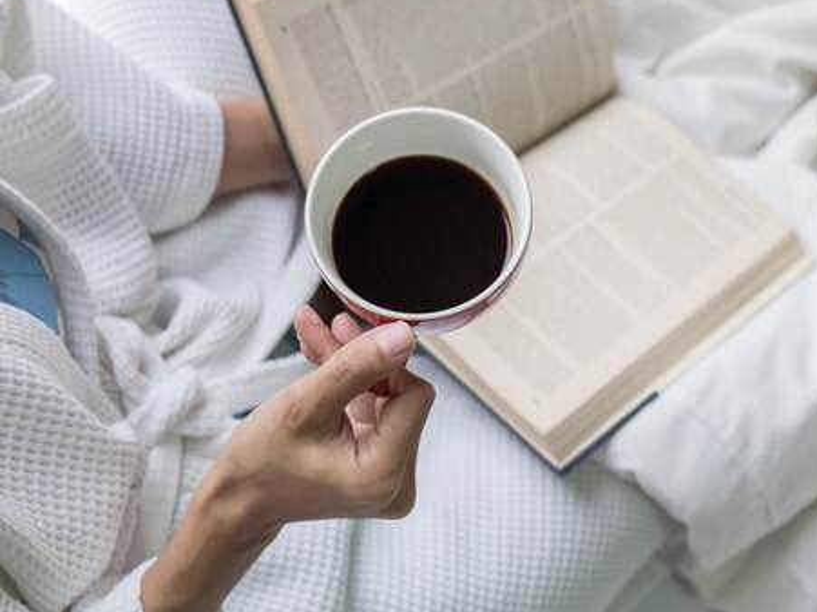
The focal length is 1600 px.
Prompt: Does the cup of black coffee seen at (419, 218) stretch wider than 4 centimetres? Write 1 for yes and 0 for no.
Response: 1

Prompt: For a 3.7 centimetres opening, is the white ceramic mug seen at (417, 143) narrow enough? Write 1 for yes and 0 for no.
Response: 0

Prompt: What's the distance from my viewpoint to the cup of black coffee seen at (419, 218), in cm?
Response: 65.3 centimetres

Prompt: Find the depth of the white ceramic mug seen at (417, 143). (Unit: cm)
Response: 65.4 centimetres

